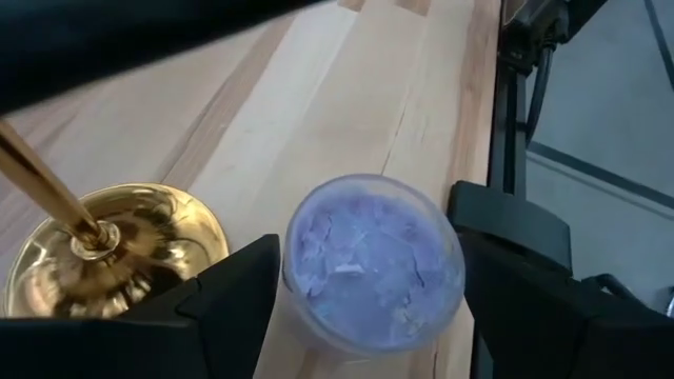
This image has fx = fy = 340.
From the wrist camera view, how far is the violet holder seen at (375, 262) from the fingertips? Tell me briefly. About 1.2 cm from the violet holder seen at (375, 262).
